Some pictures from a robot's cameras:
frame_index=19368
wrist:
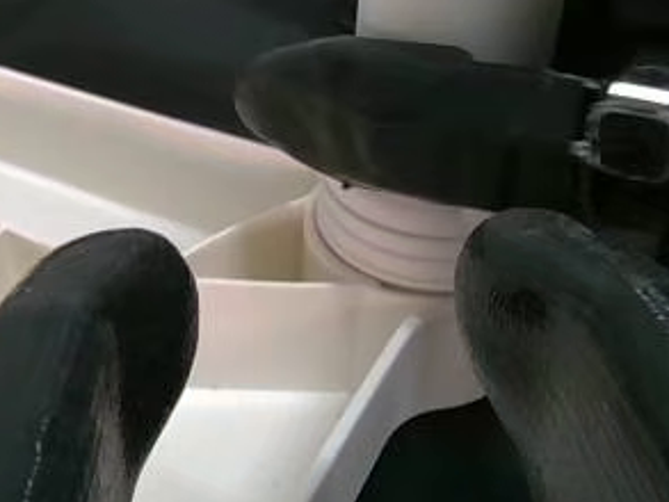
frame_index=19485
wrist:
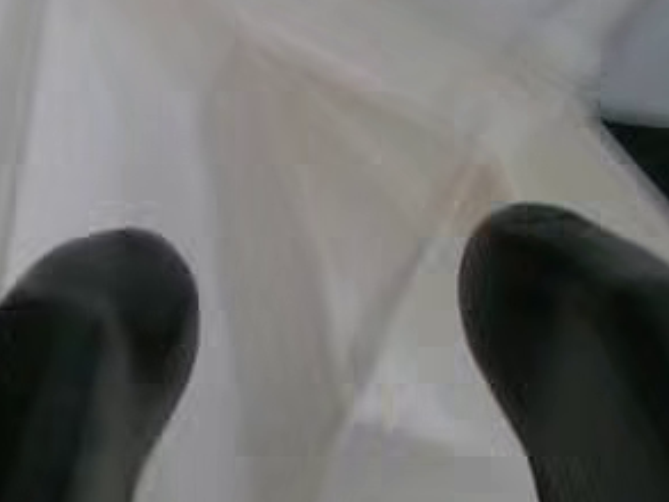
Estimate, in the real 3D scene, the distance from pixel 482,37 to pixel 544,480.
17.1 in.

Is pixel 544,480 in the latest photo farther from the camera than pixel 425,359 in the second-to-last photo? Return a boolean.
False

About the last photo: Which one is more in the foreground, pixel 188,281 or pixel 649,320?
Pixel 649,320.

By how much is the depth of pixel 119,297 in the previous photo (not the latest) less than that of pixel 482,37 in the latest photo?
16.4 in.

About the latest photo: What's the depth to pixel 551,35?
19.9 in.

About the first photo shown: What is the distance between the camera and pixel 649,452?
2.6 in.

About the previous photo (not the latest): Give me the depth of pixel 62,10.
12.8 in.

